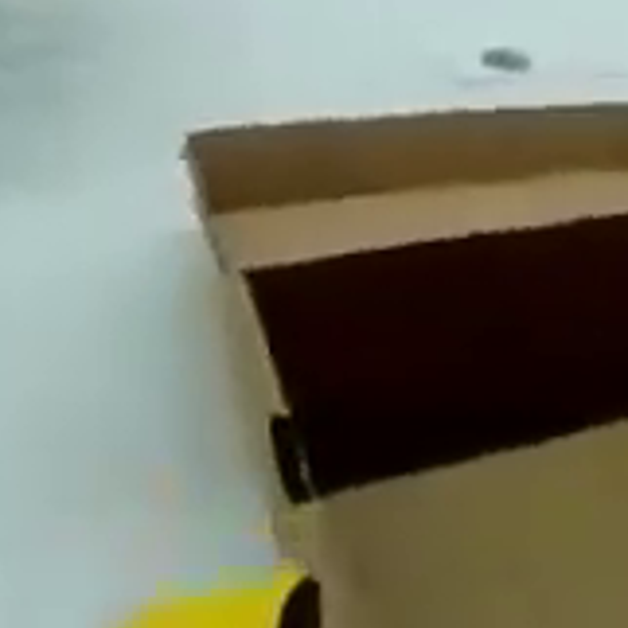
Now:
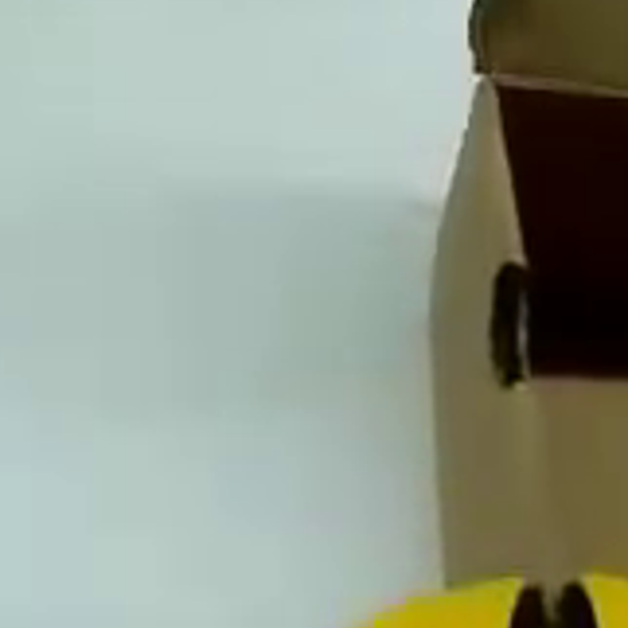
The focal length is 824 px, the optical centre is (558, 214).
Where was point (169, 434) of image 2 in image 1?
[79, 615]
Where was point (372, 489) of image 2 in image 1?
hidden
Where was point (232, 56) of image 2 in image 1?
[48, 275]
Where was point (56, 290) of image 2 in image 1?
out of view
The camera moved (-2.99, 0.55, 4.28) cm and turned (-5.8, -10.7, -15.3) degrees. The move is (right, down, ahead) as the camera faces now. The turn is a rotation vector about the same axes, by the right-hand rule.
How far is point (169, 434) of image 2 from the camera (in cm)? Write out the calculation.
In image 1: (79, 615)
Lens distortion: too large to triangulate
Depth by eye ≈ 20.6 cm
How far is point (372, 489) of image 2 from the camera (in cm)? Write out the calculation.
In image 1: hidden, so can't triangulate
Depth by eye ≈ 21.4 cm
